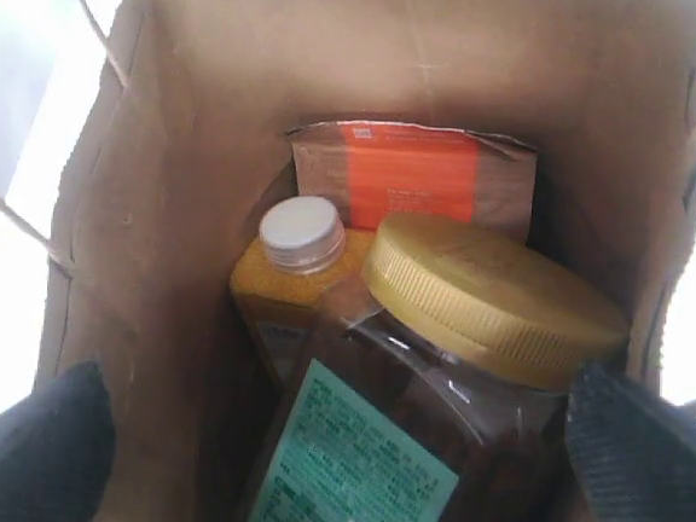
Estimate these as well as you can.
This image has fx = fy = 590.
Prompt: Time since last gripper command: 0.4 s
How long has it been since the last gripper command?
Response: It has been 0.4 s since the last gripper command.

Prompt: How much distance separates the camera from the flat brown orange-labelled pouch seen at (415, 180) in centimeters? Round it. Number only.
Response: 31

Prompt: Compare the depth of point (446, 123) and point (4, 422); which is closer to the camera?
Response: point (4, 422)

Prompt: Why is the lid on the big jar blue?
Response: The big jar's lid is gold, not blue.

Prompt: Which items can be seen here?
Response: A paper bag, a jar, a bottle and a packet.

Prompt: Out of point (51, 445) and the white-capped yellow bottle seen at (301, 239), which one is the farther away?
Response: white-capped yellow bottle seen at (301, 239)

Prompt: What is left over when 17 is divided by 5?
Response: The remainder is 2.

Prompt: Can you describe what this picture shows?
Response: It looks down into a brown paper bag holding a large jar with a gold lid, a yellow bottle with a white cap and a brown packet with an orange band.

